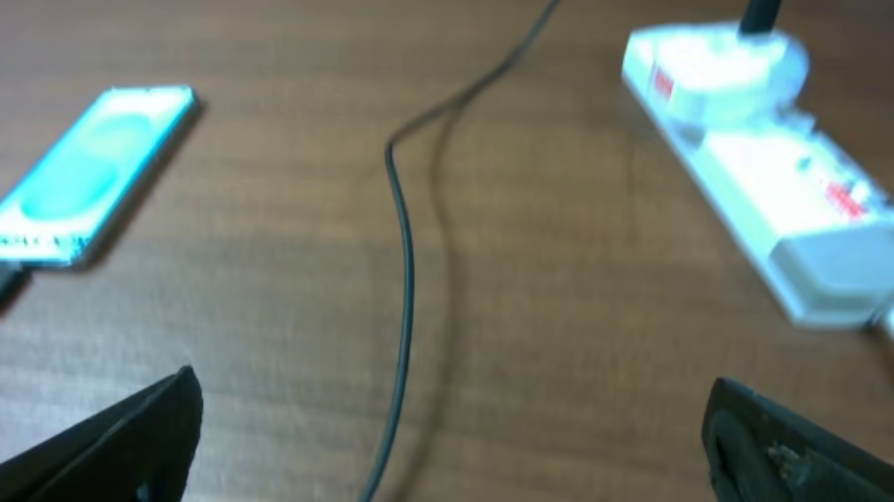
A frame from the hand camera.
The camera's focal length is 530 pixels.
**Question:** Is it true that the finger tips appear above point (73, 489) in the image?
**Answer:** Yes.

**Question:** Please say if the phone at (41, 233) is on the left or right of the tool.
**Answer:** Going by the photo, left.

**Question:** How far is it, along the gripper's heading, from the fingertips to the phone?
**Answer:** Around 15.8 cm to go.

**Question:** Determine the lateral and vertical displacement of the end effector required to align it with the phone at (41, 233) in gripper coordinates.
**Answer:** It's 20.7 cm left and 4.7 cm down.

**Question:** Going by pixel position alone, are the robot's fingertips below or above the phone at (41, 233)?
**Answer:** The robot's fingertips appear below the phone at (41, 233) in the camera image.

